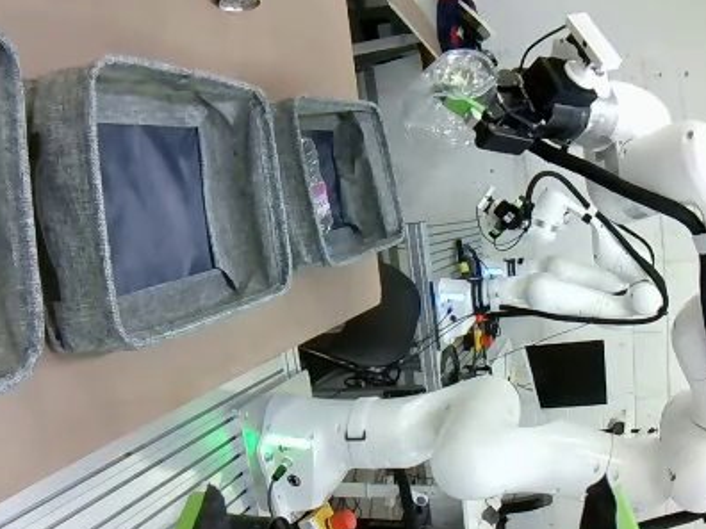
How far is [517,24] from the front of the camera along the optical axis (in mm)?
3370

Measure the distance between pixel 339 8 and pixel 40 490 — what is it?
91.2cm

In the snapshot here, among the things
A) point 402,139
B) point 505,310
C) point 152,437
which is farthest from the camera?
point 402,139

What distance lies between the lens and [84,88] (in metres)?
0.42

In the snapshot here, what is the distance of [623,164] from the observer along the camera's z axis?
0.72 m

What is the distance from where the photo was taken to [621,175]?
726mm

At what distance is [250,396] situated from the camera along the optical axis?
3.296 ft

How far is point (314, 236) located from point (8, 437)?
441 mm

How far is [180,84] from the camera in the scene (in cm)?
57.0

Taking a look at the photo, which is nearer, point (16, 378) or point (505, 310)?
point (16, 378)

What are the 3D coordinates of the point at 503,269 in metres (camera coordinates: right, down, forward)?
(0.550, 0.014, 2.324)

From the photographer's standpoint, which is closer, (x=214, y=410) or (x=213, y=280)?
(x=213, y=280)

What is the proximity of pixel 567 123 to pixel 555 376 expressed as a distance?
2389 mm

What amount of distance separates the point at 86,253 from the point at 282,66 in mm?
528

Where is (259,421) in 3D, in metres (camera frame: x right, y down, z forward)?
(-0.149, 0.246, 0.996)

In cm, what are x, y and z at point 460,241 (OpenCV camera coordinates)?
(40.1, -9.0, 239.1)

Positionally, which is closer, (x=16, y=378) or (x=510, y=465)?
(x=16, y=378)

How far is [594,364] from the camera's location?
8.989ft

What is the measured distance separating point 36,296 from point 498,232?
66.56 inches

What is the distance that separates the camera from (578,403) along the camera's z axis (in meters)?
2.86

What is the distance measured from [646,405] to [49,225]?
11.654ft

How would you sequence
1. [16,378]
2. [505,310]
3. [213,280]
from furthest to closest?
1. [505,310]
2. [213,280]
3. [16,378]

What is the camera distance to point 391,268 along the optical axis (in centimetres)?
183.2
